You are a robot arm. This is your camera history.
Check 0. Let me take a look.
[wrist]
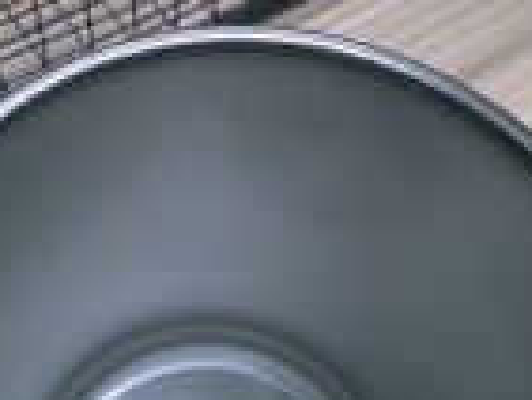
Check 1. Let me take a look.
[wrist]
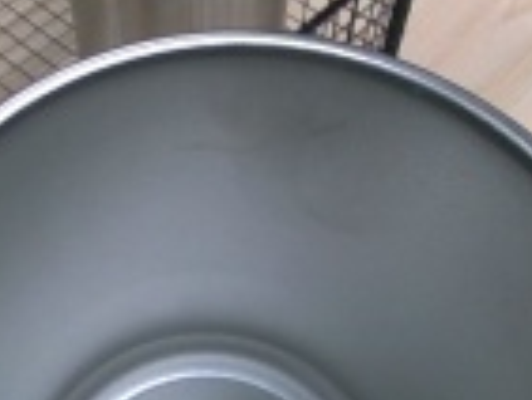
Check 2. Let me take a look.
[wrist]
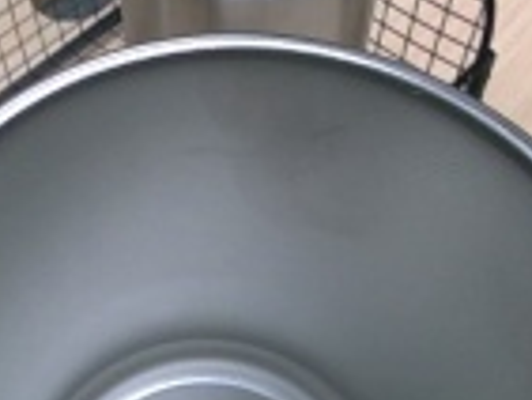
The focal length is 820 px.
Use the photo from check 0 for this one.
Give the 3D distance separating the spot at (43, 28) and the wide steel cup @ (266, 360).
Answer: about 15.3 cm
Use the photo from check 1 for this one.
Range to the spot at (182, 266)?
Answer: about 11.7 cm
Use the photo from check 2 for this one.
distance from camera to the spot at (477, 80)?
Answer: about 32.5 cm
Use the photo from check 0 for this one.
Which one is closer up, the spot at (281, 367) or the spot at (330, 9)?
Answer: the spot at (281, 367)
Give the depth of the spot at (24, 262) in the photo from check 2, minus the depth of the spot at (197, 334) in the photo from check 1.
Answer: -2.3 cm
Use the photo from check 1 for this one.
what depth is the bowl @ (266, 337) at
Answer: about 12.4 cm
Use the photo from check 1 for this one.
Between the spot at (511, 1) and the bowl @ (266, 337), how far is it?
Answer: about 37.0 cm
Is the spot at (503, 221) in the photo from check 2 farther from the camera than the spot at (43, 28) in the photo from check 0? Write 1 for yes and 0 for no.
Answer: 0
